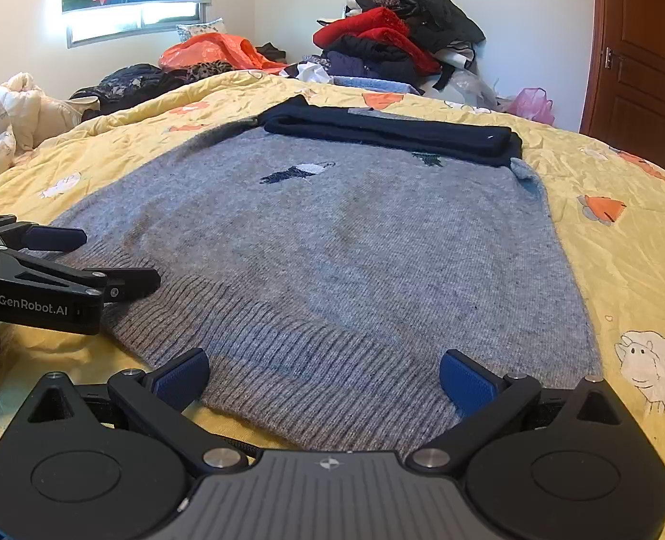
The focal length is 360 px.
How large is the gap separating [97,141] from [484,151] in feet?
1.939

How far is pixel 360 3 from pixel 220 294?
85.97 inches

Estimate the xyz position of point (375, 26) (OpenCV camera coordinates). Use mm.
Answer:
(224, -1249, 1511)

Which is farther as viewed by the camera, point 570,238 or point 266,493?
point 570,238

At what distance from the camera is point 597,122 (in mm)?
1674

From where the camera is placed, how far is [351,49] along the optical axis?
159.6 cm

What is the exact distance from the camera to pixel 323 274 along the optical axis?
0.194m

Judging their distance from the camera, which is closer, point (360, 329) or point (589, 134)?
point (360, 329)

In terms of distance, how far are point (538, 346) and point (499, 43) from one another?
2.441 meters

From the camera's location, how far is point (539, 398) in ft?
0.258

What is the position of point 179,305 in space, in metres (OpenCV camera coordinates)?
(-0.078, 0.018, 0.169)

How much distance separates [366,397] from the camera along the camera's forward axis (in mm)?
129

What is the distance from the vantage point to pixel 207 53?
96.1 cm

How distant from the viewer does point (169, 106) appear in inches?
26.78

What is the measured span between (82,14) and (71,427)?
2464 mm

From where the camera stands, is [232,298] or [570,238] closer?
[232,298]

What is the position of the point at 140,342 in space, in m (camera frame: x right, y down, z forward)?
(-0.091, 0.035, 0.150)

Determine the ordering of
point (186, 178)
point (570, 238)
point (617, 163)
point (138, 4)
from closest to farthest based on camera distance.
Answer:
point (570, 238) → point (186, 178) → point (617, 163) → point (138, 4)

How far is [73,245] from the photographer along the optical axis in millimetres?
218

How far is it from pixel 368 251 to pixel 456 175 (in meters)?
0.174

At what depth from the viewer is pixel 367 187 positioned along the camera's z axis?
0.294m

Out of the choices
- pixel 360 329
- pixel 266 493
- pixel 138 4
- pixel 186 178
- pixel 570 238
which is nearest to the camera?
pixel 266 493

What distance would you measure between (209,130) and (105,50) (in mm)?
2072
